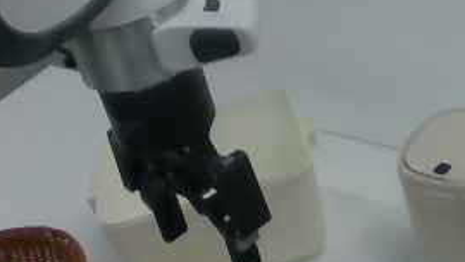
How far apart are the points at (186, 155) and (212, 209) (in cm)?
4.4
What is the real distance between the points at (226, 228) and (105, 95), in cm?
12.8
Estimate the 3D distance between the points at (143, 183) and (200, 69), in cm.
11.6
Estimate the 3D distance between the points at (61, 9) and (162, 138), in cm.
14.1
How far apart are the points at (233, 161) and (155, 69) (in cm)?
8.5
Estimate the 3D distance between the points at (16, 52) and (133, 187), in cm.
23.9
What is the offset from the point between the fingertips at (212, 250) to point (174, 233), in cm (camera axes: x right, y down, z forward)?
-3.3, -1.0, 2.7
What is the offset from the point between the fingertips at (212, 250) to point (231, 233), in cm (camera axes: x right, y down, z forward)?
2.0, -2.1, -6.6
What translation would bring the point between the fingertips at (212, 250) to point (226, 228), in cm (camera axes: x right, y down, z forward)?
1.6, -2.5, -6.6
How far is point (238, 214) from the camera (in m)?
0.733
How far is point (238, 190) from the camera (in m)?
0.733
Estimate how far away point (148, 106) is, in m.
0.715
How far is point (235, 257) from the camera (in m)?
0.771
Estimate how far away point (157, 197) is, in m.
0.829
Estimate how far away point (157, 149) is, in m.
0.731
